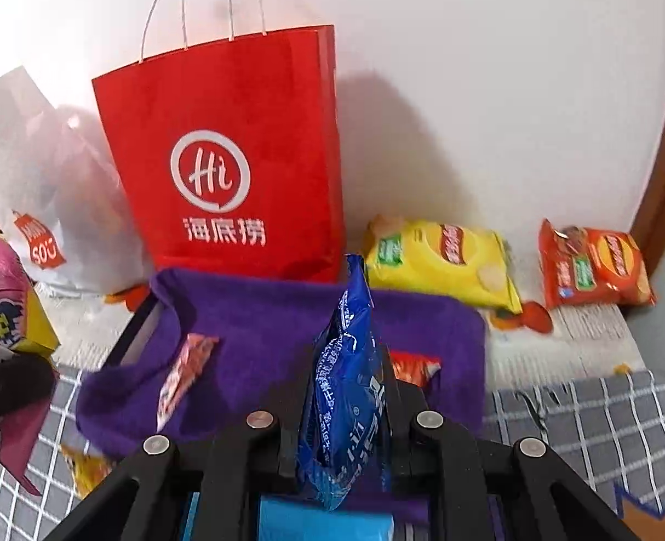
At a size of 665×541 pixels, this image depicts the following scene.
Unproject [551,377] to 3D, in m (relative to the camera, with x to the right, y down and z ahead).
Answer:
(0.219, 0.108, 0.276)

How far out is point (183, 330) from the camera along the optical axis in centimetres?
33.8

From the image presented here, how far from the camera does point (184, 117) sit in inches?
9.86

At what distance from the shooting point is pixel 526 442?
63 millimetres

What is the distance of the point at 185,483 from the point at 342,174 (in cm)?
38.7

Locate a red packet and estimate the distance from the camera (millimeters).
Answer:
[185,379], 266 millimeters

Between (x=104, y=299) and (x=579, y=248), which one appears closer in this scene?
(x=579, y=248)

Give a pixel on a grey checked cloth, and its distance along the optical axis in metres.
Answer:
(585, 422), 0.227 metres

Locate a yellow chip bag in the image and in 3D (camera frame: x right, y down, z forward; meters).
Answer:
[442,263], at (0.118, -0.007, 0.349)

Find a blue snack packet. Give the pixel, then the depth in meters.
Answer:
(347, 389), 0.076 meters

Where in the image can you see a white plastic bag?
(43, 192)

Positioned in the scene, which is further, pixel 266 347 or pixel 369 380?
pixel 266 347

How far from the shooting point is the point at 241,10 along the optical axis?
11.31 inches

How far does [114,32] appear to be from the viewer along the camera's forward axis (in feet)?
0.965

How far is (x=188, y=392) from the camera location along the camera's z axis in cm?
28.4

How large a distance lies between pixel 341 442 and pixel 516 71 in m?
0.404

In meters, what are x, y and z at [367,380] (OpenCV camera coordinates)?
(0.008, 0.026, 0.078)

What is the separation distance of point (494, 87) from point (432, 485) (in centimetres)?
39.5

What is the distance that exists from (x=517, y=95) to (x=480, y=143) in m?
0.079

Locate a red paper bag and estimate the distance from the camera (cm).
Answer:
(229, 159), 27.5 cm

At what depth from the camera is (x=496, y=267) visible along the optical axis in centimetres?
35.2

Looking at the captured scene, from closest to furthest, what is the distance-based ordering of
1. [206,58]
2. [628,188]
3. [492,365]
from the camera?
[206,58], [492,365], [628,188]

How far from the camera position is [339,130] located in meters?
0.375
